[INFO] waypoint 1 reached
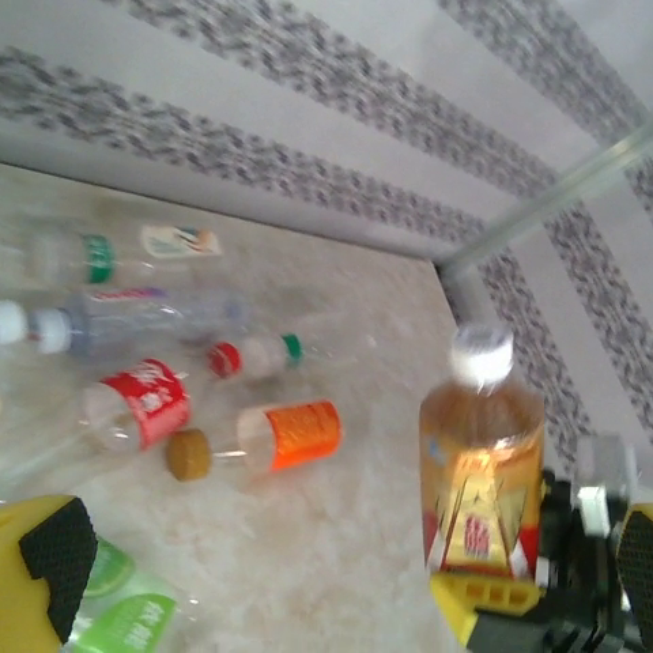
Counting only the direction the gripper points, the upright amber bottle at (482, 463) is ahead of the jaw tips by 14.0 cm.
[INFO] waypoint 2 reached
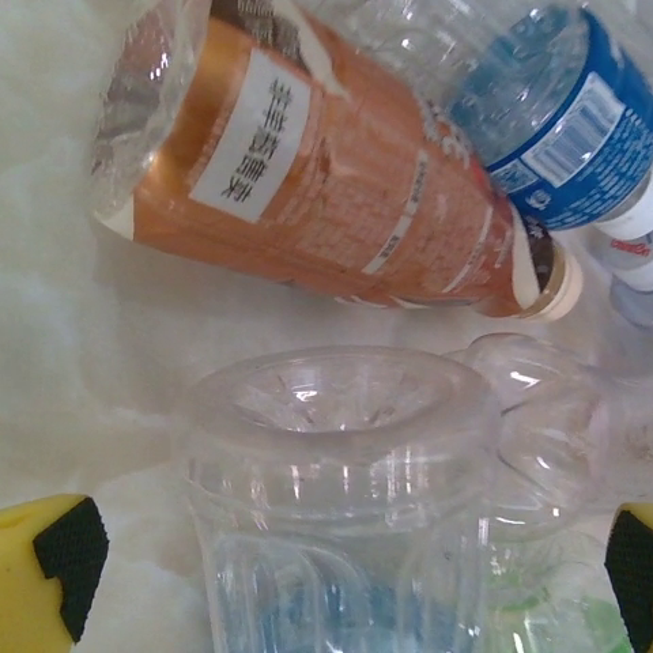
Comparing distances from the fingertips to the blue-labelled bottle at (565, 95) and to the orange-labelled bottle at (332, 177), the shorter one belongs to the orange-labelled bottle.
